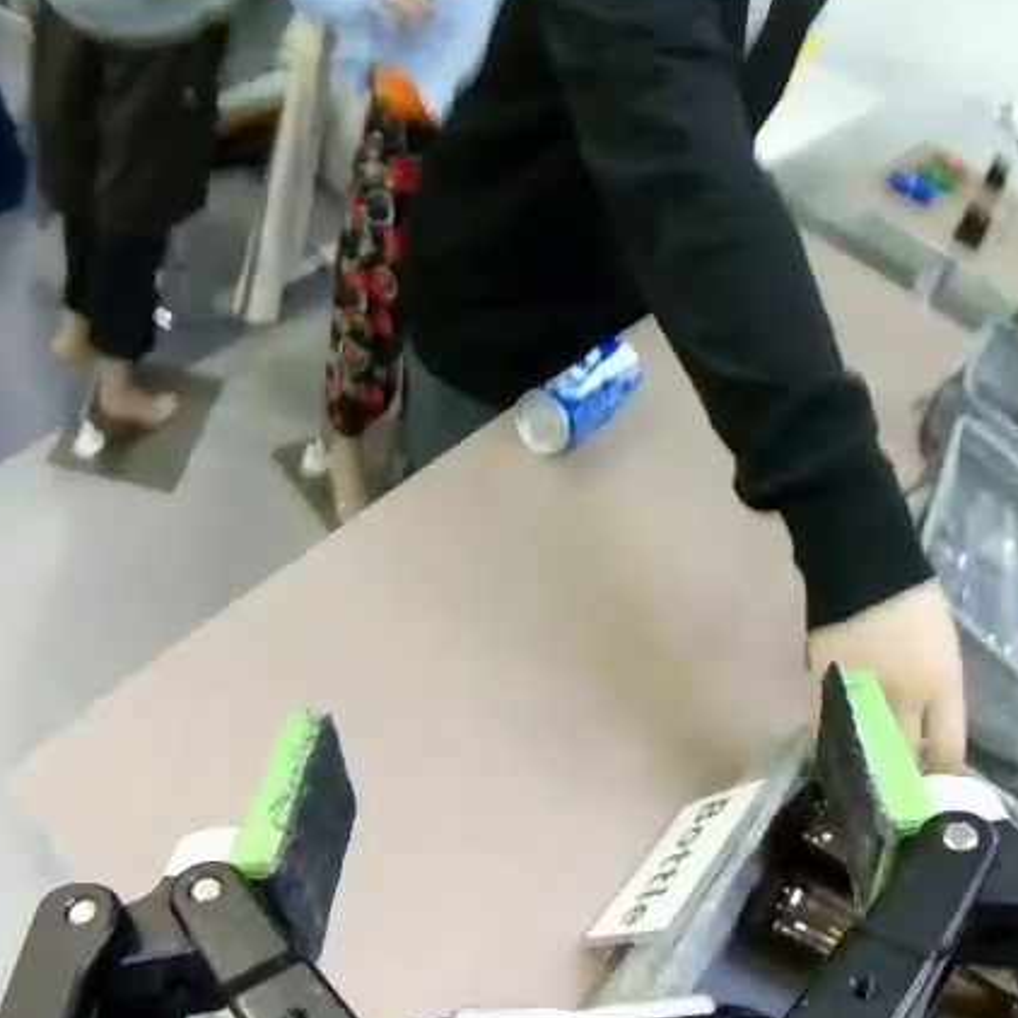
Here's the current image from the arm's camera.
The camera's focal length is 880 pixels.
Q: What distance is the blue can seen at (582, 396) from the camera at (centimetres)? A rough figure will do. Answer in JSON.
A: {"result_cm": 69}
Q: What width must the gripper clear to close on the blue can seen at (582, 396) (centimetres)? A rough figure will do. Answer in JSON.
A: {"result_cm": 6}
